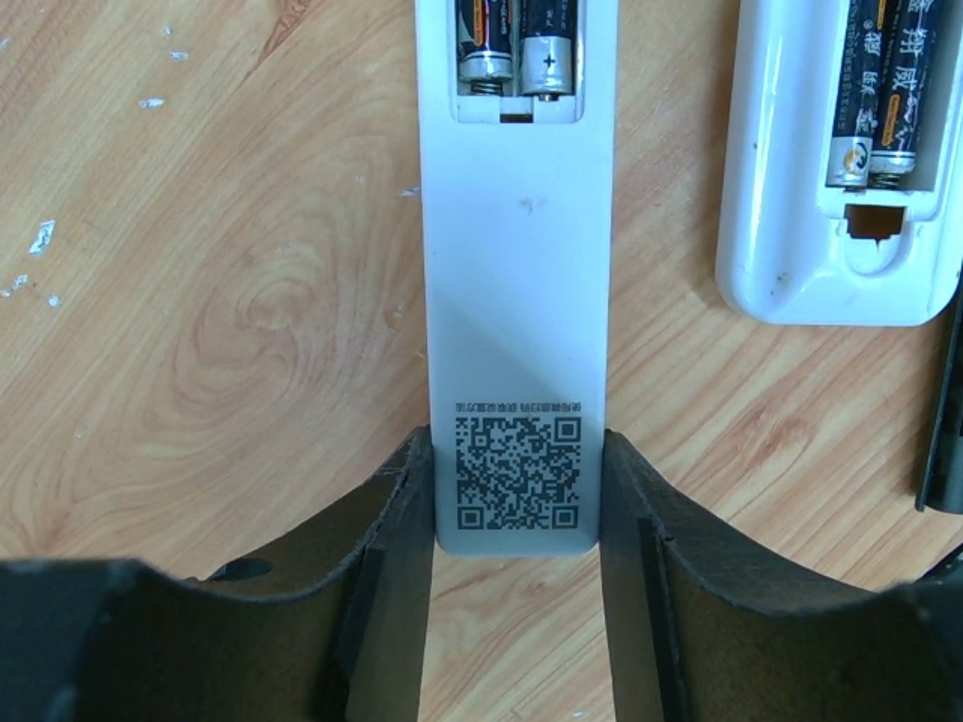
If every pixel's x is replaced by image width minus x, does the pale grey remote at (x=519, y=286) then sit to the left or right of the white remote at (x=802, y=226)?

right

Someone told to hand over the left one of the white remote at (x=802, y=226) and the pale grey remote at (x=519, y=286), as seen in this photo, gives the white remote at (x=802, y=226). Was that wrong?

yes

